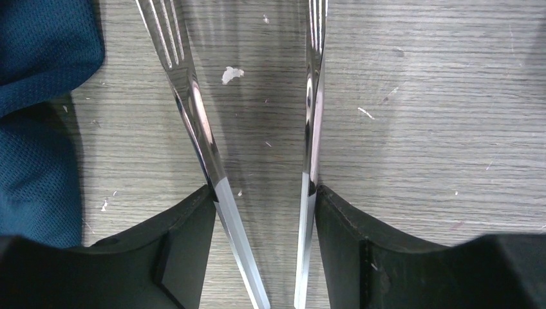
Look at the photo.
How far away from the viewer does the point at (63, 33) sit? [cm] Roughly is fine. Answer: 11 cm
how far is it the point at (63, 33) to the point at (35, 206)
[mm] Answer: 82 mm
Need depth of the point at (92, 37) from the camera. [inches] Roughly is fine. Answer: 5 in
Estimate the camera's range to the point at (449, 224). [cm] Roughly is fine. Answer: 16 cm
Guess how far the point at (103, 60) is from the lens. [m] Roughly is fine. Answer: 0.12 m
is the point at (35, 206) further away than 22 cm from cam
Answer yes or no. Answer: no
